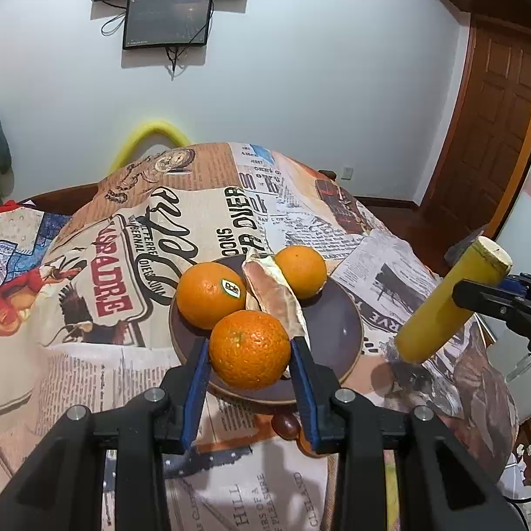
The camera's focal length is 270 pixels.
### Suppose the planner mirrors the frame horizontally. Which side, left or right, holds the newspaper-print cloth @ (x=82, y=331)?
right

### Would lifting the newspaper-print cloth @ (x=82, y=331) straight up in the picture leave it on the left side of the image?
yes

